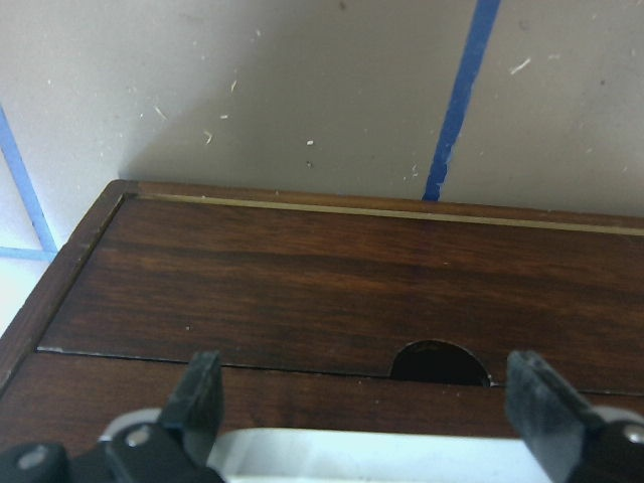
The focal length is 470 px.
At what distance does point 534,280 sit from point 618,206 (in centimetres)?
8.2

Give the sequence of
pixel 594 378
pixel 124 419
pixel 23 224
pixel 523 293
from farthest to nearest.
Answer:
pixel 23 224 > pixel 523 293 > pixel 594 378 > pixel 124 419

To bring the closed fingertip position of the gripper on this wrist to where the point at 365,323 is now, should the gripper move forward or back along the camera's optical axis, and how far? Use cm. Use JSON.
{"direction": "forward", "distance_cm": 4.3}

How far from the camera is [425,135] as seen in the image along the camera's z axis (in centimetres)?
24.2

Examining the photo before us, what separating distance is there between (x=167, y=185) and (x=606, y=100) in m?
0.230

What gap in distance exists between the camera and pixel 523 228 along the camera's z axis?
0.259 m

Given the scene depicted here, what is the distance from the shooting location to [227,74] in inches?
8.90

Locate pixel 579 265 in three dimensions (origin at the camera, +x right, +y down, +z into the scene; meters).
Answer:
(0.128, 0.013, 0.242)

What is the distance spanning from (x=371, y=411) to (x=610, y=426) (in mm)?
88

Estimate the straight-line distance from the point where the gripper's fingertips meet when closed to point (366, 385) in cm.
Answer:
2.5

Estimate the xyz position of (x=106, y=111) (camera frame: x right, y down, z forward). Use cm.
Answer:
(-11.5, -6.7, 24.2)

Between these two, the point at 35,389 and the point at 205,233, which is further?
the point at 205,233

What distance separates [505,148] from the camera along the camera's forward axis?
0.245 m

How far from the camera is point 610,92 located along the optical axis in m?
0.222

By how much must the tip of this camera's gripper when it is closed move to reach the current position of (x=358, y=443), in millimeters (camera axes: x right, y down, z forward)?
(-2, 32, 3)

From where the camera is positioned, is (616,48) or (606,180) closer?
(616,48)

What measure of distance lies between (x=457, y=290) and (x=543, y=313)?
0.040 meters

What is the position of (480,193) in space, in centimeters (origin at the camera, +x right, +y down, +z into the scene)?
(8.5, -2.6, 26.5)

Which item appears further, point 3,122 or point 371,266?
point 3,122

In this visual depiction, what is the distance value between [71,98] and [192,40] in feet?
0.243

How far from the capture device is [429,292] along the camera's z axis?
219mm

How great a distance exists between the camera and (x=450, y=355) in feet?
0.636

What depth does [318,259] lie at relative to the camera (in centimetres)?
23.0

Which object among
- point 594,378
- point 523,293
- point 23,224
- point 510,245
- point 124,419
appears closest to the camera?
point 124,419

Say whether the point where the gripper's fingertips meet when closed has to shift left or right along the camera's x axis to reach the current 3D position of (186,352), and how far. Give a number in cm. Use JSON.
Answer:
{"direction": "left", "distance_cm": 6.8}

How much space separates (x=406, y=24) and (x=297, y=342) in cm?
14.6

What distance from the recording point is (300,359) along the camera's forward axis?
0.614 feet
